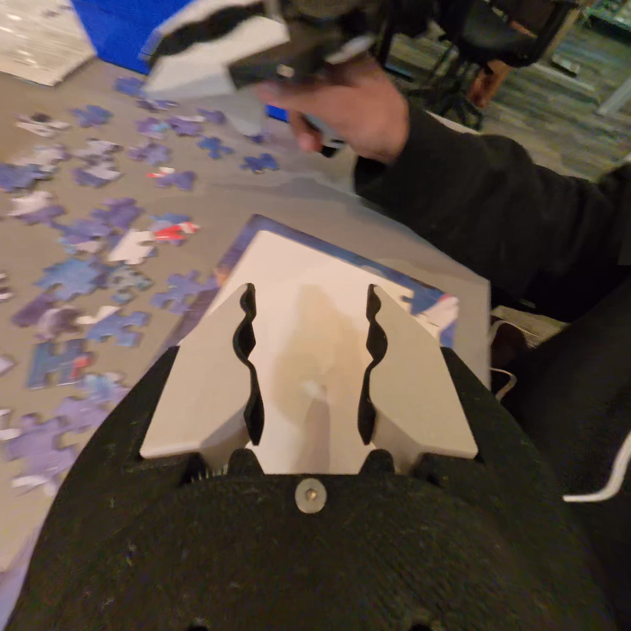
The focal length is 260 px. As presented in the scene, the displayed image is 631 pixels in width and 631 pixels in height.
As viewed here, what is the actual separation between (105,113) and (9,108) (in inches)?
3.18

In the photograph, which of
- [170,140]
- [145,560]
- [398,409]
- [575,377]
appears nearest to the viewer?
[145,560]

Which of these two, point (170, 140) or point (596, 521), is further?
point (170, 140)

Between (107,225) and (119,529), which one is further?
(107,225)

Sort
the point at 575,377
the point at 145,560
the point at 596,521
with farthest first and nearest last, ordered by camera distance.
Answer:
the point at 575,377 > the point at 596,521 > the point at 145,560

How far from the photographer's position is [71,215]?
0.223 meters

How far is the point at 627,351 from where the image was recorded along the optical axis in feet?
0.622

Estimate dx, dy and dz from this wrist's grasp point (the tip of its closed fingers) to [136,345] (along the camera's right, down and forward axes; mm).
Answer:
(-126, 35, 34)

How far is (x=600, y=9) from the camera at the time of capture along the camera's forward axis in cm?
339.8

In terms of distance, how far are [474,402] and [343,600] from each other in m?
0.055

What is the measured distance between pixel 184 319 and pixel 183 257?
59 millimetres

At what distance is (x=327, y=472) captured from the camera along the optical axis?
17.4 cm

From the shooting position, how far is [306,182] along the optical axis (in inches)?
11.63

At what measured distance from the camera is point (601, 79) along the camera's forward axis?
9.922ft

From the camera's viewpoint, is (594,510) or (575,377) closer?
(594,510)

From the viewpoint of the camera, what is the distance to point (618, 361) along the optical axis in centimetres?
19.0

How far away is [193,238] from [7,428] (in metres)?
0.171

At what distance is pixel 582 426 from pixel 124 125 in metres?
0.491

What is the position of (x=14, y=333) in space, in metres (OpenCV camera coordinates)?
(-0.199, 0.012, 0.176)

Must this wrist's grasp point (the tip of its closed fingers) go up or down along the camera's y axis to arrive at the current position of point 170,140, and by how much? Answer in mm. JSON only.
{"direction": "up", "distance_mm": 174}

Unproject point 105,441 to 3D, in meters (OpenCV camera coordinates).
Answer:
(-0.050, 0.030, 0.063)

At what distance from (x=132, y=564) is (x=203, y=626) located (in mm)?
15

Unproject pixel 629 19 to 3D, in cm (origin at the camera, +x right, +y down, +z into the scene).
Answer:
(395.0, -372.2, 333.3)

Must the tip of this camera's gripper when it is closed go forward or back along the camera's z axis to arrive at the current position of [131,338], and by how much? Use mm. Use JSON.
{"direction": "forward", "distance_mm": 36}

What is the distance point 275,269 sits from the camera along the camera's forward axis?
237 millimetres

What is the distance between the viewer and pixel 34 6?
0.345m

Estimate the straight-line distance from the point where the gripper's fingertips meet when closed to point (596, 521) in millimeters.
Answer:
220
